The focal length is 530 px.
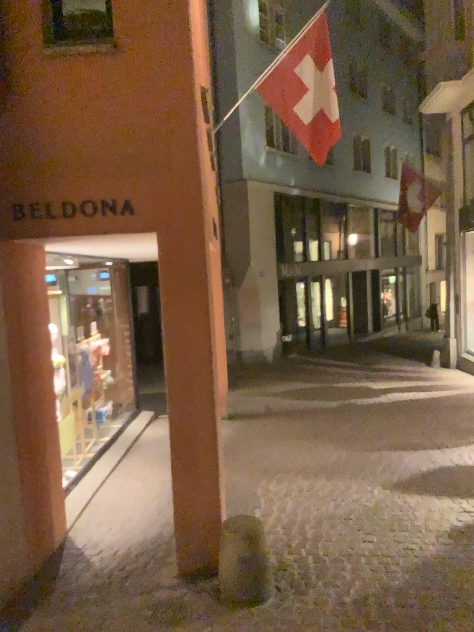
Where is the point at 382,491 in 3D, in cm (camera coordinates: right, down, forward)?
(130, 161, 469)

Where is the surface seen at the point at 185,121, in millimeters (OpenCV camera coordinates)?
(-295, -1093, 3082)

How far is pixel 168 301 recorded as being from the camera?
3.13 m

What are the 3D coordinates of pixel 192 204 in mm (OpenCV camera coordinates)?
(-255, -612, 3119)

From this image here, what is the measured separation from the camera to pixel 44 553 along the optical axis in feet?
11.7

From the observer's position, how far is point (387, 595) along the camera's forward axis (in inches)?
120

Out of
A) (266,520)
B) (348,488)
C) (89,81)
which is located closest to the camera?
(89,81)

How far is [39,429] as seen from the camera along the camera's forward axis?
3.62m

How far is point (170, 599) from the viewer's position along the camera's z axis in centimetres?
304

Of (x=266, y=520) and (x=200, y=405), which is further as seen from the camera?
(x=266, y=520)

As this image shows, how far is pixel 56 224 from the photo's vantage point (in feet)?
10.2

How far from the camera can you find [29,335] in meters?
3.43

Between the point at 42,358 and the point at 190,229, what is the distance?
142cm

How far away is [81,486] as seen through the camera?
4820 mm

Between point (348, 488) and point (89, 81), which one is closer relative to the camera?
point (89, 81)

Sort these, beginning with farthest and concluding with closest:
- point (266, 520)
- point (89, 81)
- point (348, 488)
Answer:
point (348, 488) → point (266, 520) → point (89, 81)

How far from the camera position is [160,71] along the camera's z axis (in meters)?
3.05

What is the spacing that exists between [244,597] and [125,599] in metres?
0.68

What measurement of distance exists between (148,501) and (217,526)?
152 cm

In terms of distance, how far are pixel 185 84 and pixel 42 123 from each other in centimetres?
86

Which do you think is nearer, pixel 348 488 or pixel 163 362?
pixel 163 362

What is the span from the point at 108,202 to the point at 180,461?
5.28 ft

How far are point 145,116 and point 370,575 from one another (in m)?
3.07
